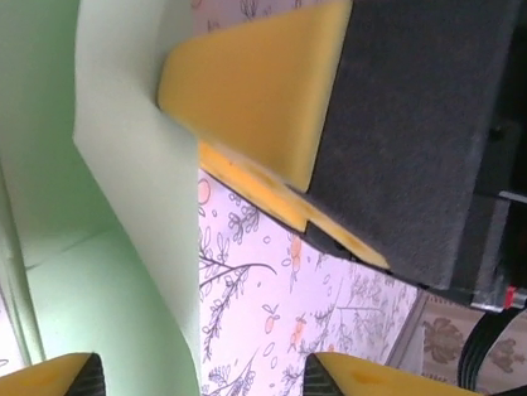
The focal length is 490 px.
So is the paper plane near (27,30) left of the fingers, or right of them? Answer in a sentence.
The lateral correction needed for the paper plane near (27,30) is to the left.

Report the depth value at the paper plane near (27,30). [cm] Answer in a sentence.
The paper plane near (27,30) is at a depth of 10.6 cm.

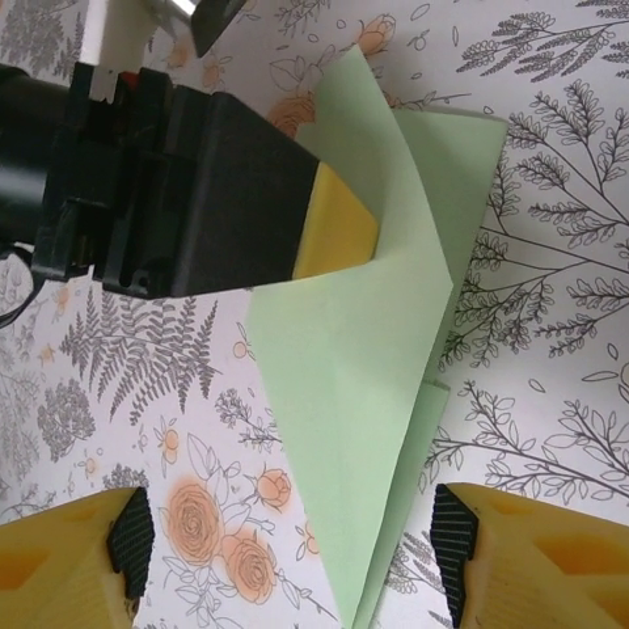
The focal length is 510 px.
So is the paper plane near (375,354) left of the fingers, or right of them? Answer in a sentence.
The lateral correction needed for the paper plane near (375,354) is to the right.

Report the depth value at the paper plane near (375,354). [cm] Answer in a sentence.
The paper plane near (375,354) is at a depth of 18.7 cm.

